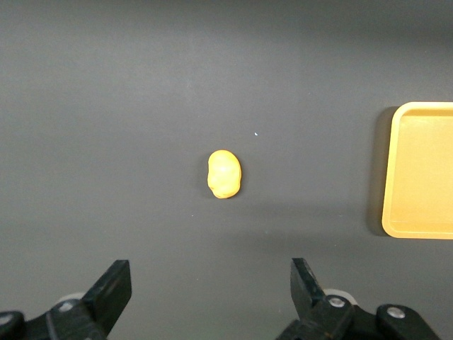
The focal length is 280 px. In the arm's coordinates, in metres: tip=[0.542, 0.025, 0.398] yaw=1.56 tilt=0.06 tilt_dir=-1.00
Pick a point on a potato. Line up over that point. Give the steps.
Potato: at (224, 174)
Going straight down, the gripper lands at: (232, 183)
Gap right in the picture: about -0.014 m
Gap up in the picture: about 0.018 m
Picture right, in the arm's axes = (cos(yaw), sin(yaw)) = (cos(1.56), sin(1.56)) = (0.011, 1.000)
Picture up, in the arm's axes = (-sin(yaw), cos(yaw)) = (-1.000, 0.011)
Move = gap right * picture right + gap up * picture up = -0.014 * (0.011, 1.000) + 0.018 * (-1.000, 0.011) = (-0.018, -0.014) m
Target = tip + move = (0.542, 0.025) + (-0.018, -0.014) = (0.524, 0.011) m
Length of the move = sqrt((-0.018)^2 + (-0.014)^2) = 0.023 m
Lined up to begin with (within 0.02 m)? 0.023 >= 0.02, so no
